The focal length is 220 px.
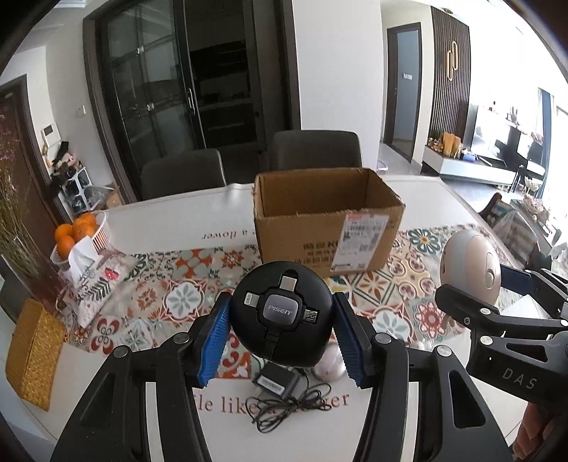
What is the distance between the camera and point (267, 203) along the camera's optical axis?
18.56 inches

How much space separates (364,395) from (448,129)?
3138 mm

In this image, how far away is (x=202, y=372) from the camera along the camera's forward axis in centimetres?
6.4

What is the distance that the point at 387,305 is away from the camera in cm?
35.1

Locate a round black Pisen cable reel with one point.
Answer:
[282, 313]

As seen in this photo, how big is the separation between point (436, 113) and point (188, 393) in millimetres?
3073

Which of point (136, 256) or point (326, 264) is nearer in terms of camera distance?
point (326, 264)

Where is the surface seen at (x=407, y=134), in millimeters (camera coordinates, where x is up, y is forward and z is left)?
(1899, 3073, -2245)

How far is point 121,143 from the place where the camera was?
1.33 m

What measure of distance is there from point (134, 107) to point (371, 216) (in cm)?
186.1

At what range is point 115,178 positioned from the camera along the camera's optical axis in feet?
4.76

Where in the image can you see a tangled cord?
(280,387)

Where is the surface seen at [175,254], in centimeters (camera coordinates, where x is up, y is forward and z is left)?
(-3.2, 49.0, 25.9)

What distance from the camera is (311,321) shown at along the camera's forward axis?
0.10 metres

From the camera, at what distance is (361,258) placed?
1.224 feet

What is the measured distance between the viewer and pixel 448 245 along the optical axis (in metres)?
0.13

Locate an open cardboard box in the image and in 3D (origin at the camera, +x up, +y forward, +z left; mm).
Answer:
(327,220), at (30, 313, -67)

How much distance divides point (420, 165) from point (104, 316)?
3.26m

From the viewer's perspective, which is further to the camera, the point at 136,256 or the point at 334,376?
the point at 136,256

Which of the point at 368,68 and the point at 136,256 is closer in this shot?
the point at 136,256

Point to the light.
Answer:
(470, 274)

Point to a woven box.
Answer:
(32, 355)

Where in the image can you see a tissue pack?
[92,281]
